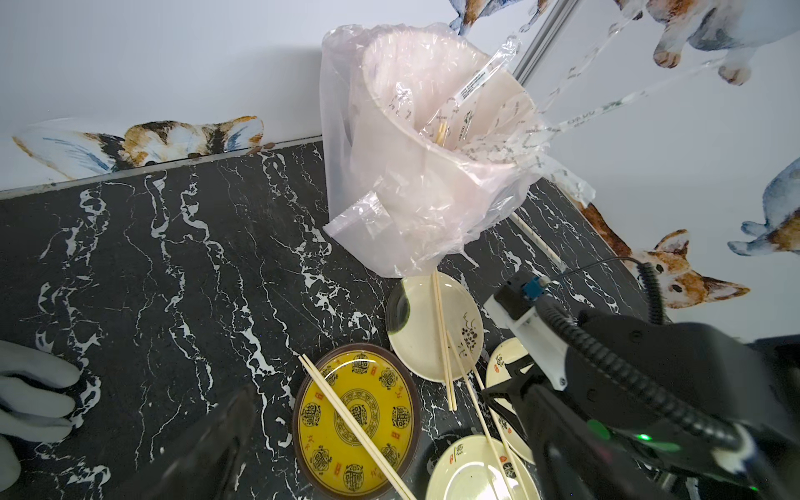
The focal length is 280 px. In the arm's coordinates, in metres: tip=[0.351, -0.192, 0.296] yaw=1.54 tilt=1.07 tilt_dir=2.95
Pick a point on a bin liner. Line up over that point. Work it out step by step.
Bin liner: pixel (390, 207)
Going straight down, the gripper lands at: (324, 427)
Offset right in the image ~ 0.025 m
Offset up in the image ~ 0.161 m
Image right, in the arm's axes = (cos(yaw), sin(yaw)) = (cos(1.54), sin(1.54)) = (0.031, 1.000)
Image up, in the arm's axes = (-sin(yaw), cos(yaw)) = (-1.000, 0.031)
Move = offset right * image right + offset up * image up = 0.025 * (0.031, 1.000) + 0.161 * (-1.000, 0.031) = (-0.160, 0.030) m
Target = tip + move = (0.351, -0.192) + (-0.160, 0.030) = (0.191, -0.162) m
Length of the move = sqrt((-0.160)**2 + 0.030**2) = 0.163 m
Lined up to begin with (within 0.02 m)? 0.163 >= 0.02, so no
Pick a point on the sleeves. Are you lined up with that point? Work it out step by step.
Sleeves: pixel (476, 82)
Going straight down, the gripper lands at: (324, 427)
Offset right in the image ~ 0.112 m
Offset up in the image ~ 0.312 m
Image right, in the arm's axes = (cos(yaw), sin(yaw)) = (cos(1.54), sin(1.54)) = (0.031, 1.000)
Image up, in the arm's axes = (-sin(yaw), cos(yaw)) = (-1.000, 0.031)
Move = offset right * image right + offset up * image up = 0.112 * (0.031, 1.000) + 0.312 * (-1.000, 0.031) = (-0.309, 0.122) m
Target = tip + move = (0.351, -0.192) + (-0.309, 0.122) = (0.042, -0.070) m
Length of the move = sqrt((-0.309)**2 + 0.122**2) = 0.332 m
Lined up (within 0.02 m)? 0.332 >= 0.02, so no
